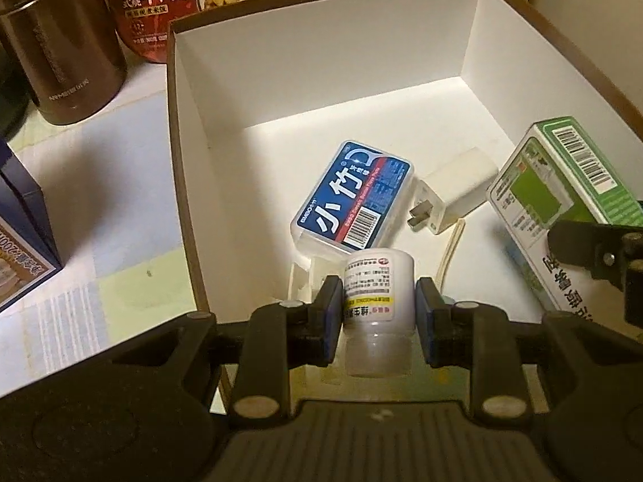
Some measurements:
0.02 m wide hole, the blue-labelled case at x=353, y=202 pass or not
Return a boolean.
false

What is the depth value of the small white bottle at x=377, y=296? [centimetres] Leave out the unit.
13.8

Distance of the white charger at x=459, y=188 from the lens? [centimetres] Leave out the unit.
26.6

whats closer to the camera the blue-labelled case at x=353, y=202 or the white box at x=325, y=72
blue-labelled case

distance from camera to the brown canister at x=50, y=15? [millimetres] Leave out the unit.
254

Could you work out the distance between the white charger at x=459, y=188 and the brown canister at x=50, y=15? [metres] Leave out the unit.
0.359

